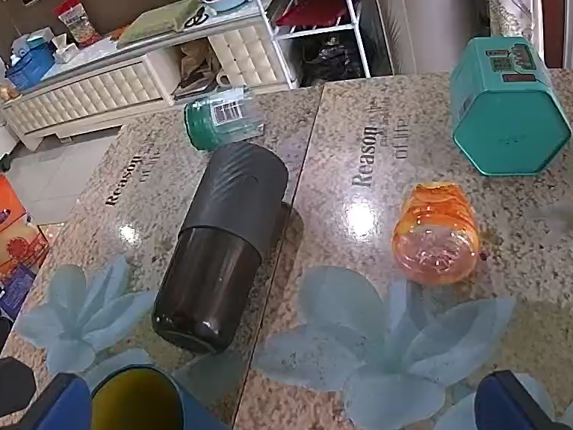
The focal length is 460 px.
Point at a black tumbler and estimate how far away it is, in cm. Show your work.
Position in the image: (230, 223)
Opposite edges: (180, 230), (260, 263)
Span in the image = sqrt((260 - 180)^2 + (263 - 230)^2) = 87 px
True span ≈ 7.2 cm
Depth = focal length * true span / span in the image = 460 * 7.2 / 87 = 38.1 cm
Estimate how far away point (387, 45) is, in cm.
154.9
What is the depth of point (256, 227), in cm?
37.7
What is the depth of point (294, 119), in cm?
53.6
